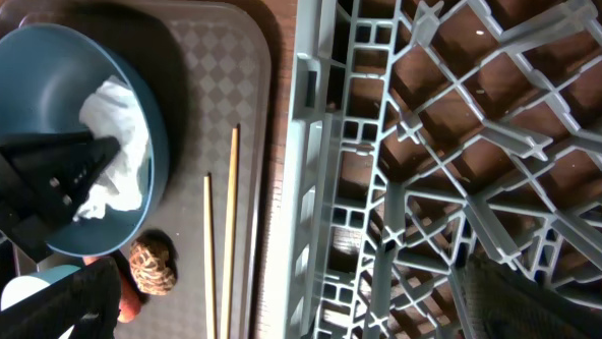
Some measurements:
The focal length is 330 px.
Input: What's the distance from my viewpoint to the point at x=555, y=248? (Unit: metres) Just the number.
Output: 0.219
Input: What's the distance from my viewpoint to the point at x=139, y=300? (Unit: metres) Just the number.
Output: 0.354
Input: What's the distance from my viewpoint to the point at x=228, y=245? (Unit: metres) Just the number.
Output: 0.304
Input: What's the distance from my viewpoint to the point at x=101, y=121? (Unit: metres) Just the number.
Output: 0.293
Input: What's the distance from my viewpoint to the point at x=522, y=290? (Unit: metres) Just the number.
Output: 0.070
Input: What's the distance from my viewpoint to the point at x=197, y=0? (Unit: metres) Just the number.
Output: 0.266
